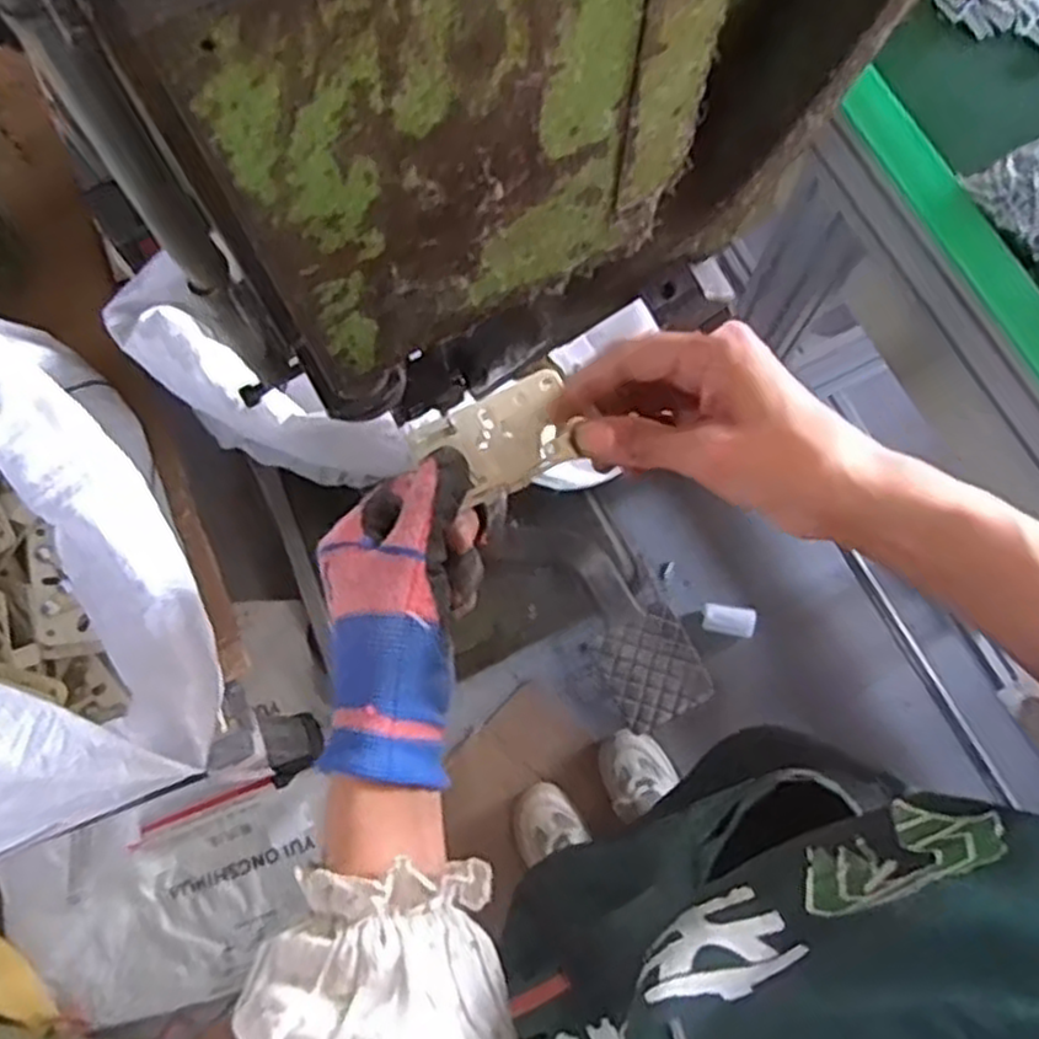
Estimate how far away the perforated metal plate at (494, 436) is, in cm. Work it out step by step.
Endpoints: (411, 447), (563, 377)
Physical span ≈ 7.8 cm
Span in the image = √((563 - 411)² + (447 - 377)²) = 167 px
Focal length ≈ 880 px
Depth = focal length × physical span / span in the image = 880 × 7.8 / 167 = 41.1 cm
